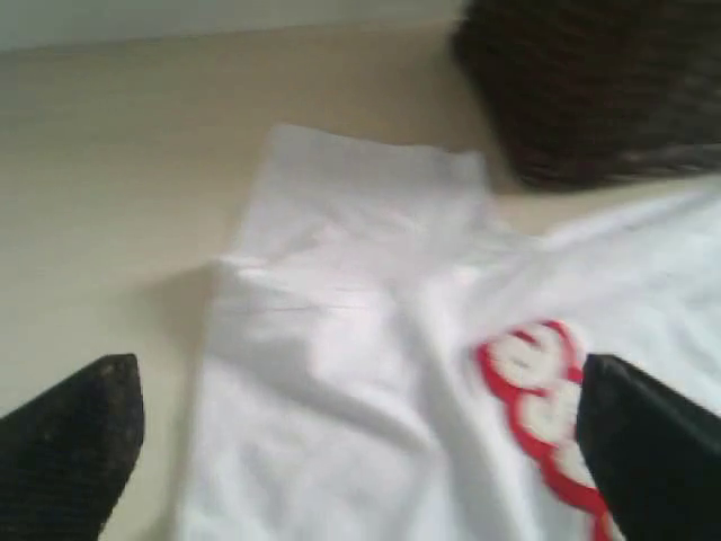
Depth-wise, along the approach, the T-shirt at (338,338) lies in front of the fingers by 19 cm.
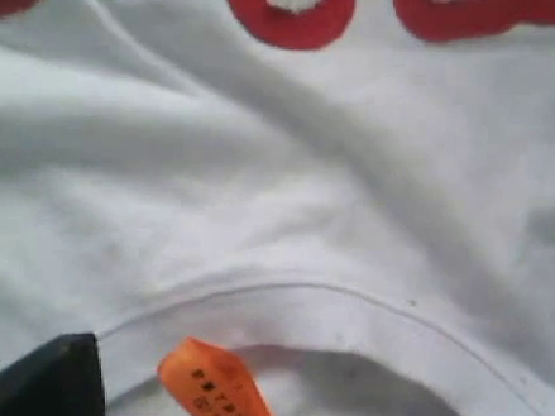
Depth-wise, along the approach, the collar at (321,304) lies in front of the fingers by 6 cm.
